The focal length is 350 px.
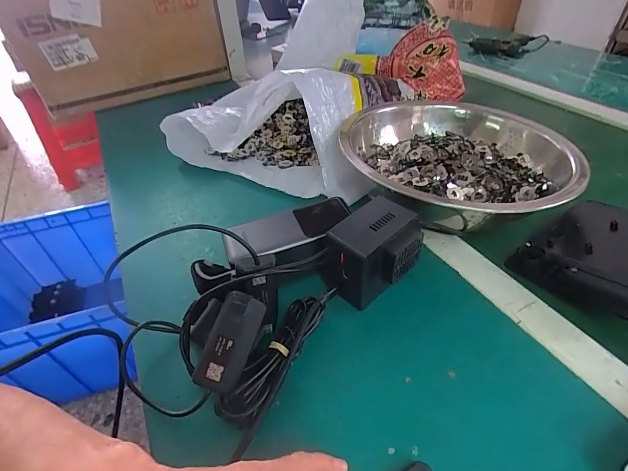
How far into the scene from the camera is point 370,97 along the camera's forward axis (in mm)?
491

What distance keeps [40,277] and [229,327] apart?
4.483ft

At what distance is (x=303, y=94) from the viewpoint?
1.349 feet

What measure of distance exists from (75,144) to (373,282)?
221.7 cm

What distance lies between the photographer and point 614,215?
1.186 feet

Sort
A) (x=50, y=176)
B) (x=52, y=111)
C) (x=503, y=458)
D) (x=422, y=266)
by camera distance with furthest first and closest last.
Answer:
(x=50, y=176) > (x=52, y=111) > (x=422, y=266) > (x=503, y=458)

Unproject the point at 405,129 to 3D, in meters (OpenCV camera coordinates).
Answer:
(0.126, -0.146, 0.485)

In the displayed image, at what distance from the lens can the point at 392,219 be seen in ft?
0.986

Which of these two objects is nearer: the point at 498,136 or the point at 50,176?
the point at 498,136

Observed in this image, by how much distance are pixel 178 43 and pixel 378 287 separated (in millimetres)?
764

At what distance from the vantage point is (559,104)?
657mm

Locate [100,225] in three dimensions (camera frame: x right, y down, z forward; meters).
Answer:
(-0.741, -0.033, 1.223)

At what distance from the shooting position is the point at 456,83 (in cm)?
60.1

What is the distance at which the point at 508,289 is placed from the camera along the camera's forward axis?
330mm

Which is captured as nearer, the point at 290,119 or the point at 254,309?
the point at 254,309

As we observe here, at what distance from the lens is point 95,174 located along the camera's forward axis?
212.7 centimetres

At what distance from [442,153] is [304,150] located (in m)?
0.224

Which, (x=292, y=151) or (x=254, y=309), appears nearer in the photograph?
(x=254, y=309)

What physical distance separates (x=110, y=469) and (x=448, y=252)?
1.086 ft

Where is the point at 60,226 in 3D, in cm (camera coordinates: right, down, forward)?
(-86.1, -3.1, 119.7)

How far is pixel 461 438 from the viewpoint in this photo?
9.45 inches

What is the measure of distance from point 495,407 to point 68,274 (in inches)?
56.89

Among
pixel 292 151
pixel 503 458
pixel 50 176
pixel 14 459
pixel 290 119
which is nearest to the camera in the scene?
pixel 14 459
